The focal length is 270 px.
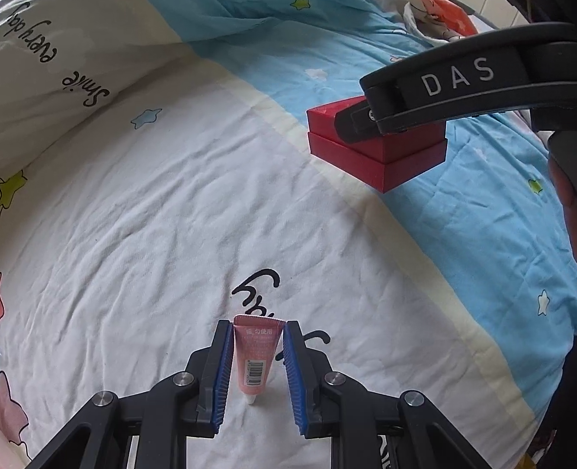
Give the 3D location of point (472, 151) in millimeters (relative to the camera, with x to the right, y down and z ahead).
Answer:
(224, -104, 254)

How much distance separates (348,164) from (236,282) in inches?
4.16

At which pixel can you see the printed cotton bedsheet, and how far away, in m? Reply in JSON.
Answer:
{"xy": [128, 233], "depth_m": 0.184}

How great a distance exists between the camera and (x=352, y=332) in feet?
0.551

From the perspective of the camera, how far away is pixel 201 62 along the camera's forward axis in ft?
0.927

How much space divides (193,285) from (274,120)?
0.169m

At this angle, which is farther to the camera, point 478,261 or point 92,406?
point 478,261

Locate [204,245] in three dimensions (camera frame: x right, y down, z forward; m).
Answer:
(-0.060, 0.008, 0.184)

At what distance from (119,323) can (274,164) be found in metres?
0.176

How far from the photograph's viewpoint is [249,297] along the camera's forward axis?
0.564 feet

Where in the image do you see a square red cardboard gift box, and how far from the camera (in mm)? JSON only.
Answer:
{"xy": [388, 155], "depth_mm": 128}

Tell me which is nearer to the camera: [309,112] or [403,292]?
[309,112]

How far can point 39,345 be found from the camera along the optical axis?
0.447 ft

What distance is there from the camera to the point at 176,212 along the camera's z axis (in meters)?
0.194

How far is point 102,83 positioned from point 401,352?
0.389 m

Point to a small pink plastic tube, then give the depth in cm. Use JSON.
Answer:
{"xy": [256, 361], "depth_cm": 11.9}

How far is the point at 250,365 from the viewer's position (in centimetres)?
12.0

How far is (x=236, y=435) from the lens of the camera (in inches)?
5.26

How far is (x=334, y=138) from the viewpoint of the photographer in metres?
0.154

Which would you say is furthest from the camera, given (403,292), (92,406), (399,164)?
(403,292)
